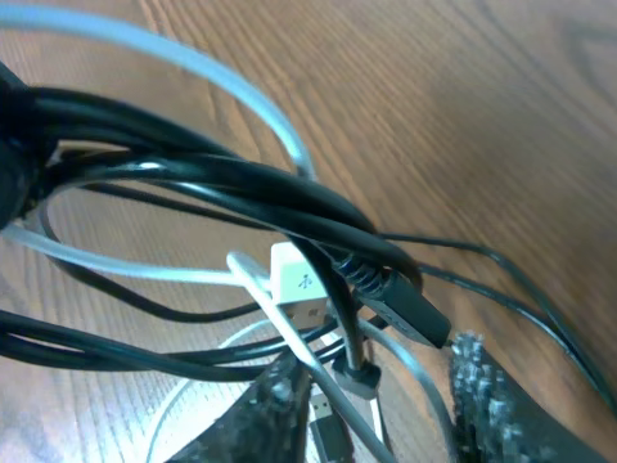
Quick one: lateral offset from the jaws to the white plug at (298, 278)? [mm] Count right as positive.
-15

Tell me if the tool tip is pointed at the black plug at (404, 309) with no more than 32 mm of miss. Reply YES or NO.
YES

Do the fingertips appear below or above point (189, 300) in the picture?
below

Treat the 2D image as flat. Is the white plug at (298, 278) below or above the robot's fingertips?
above

